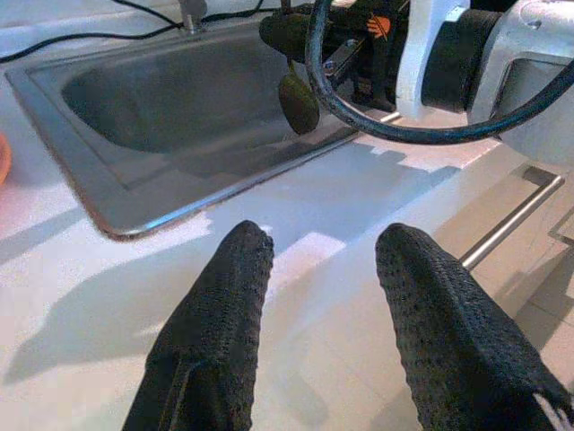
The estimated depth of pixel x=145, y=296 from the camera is 141 mm.
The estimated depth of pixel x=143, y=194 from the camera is 195 mm.
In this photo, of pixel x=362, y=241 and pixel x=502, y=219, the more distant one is pixel x=502, y=219.
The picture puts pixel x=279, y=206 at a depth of 183 mm.
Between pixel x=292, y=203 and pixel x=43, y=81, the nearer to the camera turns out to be pixel x=292, y=203.
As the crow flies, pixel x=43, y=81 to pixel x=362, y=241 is 413 mm.
